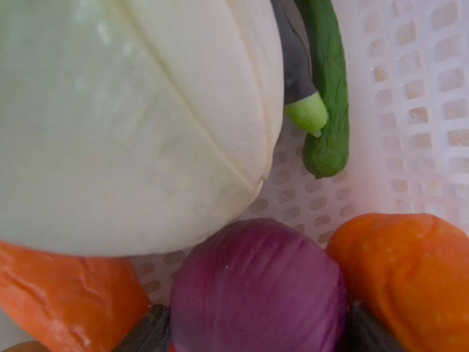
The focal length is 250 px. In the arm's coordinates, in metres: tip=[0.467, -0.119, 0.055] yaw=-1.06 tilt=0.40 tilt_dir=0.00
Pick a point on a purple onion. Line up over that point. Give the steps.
Purple onion: pixel (258, 274)
Spot straight below the gripper: (253, 321)
Error right in the picture: about -0.002 m
Error up in the picture: about 0.025 m
Picture right, in the arm's axes = (cos(yaw), sin(yaw)) = (cos(-1.06), sin(-1.06)) = (0.489, -0.872)
Picture up, in the arm's axes = (-sin(yaw), cos(yaw)) = (0.872, 0.489)
Move = error right * picture right + error up * picture up = -0.002 * (0.489, -0.872) + 0.025 * (0.872, 0.489) = (0.021, 0.014) m
Goal = tip + move = (0.467, -0.119) + (0.021, 0.014) = (0.488, -0.105) m
Distance to move = sqrt(0.021^2 + 0.014^2) = 0.025 m
Lined up already (within 0.02 m)? 0.025 >= 0.02, so no
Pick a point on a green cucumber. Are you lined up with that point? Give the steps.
Green cucumber: pixel (326, 82)
Spot straight below the gripper: (253, 321)
Error right in the picture: about 0.041 m
Error up in the picture: about 0.089 m
Picture right, in the arm's axes = (cos(yaw), sin(yaw)) = (cos(-1.06), sin(-1.06)) = (0.489, -0.872)
Picture up, in the arm's axes = (-sin(yaw), cos(yaw)) = (0.872, 0.489)
Move = error right * picture right + error up * picture up = 0.041 * (0.489, -0.872) + 0.089 * (0.872, 0.489) = (0.098, 0.008) m
Goal = tip + move = (0.467, -0.119) + (0.098, 0.008) = (0.565, -0.111) m
Distance to move = sqrt(0.098^2 + 0.008^2) = 0.098 m
Lined up (within 0.02 m)? 0.098 >= 0.02, so no
